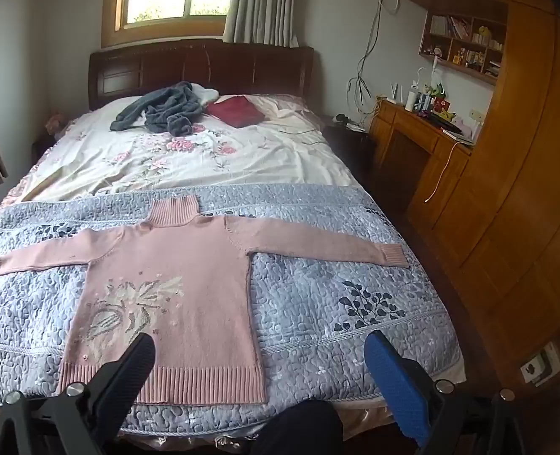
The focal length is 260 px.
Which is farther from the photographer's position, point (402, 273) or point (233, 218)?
point (233, 218)

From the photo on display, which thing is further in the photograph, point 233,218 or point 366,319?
point 233,218

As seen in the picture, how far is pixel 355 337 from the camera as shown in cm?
52.3

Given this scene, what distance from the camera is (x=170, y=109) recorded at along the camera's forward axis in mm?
1343

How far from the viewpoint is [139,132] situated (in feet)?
4.19

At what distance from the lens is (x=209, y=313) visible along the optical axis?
52.6 centimetres

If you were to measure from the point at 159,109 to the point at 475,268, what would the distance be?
2.19 m

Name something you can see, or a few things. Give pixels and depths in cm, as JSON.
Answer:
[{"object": "blue-grey quilt", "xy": [323, 293], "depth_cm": 61.0}, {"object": "folded dark red cloth", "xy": [236, 111], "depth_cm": 152.5}, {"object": "pink knit sweater", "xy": [184, 284], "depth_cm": 58.1}, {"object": "grey garment", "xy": [163, 109], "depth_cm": 135.5}]

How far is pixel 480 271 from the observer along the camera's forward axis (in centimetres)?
123.3

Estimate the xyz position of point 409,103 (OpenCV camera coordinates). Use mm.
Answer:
(1138, -1114, 1872)

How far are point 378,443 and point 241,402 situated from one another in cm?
75.1

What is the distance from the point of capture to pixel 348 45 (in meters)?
1.87

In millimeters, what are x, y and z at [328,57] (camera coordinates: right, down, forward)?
(453, -1536, 1932)

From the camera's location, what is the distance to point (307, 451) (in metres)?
0.29

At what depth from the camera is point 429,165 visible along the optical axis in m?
1.70

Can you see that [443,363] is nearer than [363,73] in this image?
Yes

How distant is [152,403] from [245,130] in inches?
55.12

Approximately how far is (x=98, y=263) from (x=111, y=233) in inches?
5.69
